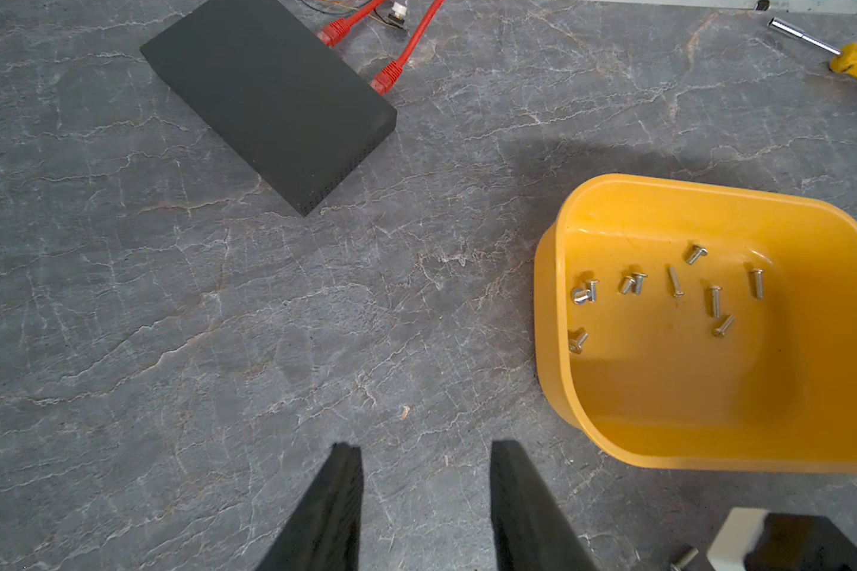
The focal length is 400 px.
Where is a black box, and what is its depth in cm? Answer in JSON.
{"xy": [265, 87], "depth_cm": 28.4}
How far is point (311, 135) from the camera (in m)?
0.281
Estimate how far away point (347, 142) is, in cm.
28.4
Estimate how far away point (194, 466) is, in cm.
24.0
